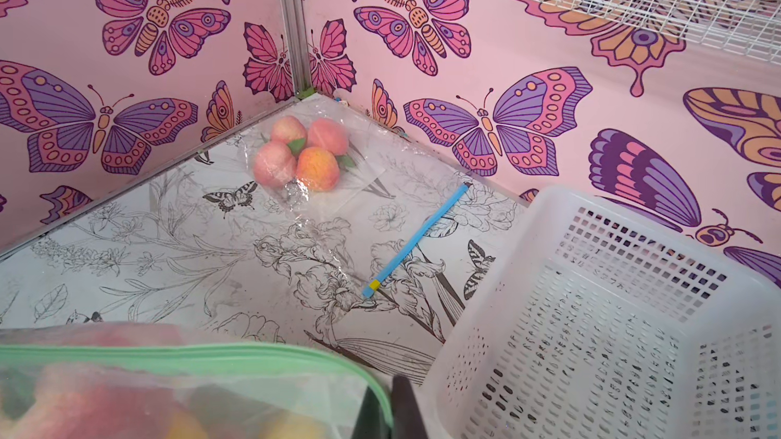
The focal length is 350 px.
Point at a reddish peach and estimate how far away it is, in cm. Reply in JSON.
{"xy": [273, 162], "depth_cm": 55.7}
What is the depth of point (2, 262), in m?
0.483
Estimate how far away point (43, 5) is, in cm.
46.8
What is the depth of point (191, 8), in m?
0.609
